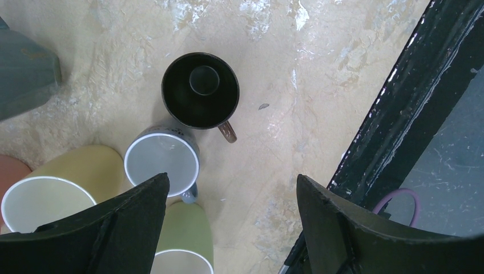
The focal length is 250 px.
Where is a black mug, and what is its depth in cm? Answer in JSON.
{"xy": [200, 91], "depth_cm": 29.1}
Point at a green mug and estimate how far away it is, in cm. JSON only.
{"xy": [192, 262], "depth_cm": 30.8}
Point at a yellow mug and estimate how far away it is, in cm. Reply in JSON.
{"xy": [77, 181], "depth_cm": 21.6}
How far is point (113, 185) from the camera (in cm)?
26.7
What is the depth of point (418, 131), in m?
0.348
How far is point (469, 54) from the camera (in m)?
0.316
